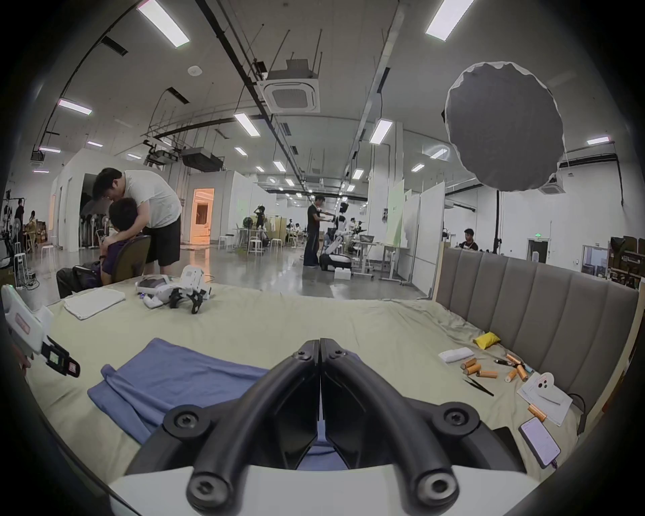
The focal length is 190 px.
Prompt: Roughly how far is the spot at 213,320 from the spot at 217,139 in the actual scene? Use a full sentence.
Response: In the real scene, the spot at 213,320 and the spot at 217,139 are separated by 7.36m, point to point.

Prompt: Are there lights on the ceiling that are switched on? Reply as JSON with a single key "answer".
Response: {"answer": "yes"}

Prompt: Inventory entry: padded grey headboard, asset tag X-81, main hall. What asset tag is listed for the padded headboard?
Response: X-81

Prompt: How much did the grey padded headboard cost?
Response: Can't tell from the photo.

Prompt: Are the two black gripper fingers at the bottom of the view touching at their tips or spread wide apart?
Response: The gripper fingers are closed, with their tips together.

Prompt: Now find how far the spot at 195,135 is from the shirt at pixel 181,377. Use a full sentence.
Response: The shirt at pixel 181,377 and the spot at 195,135 are 7.79m apart.

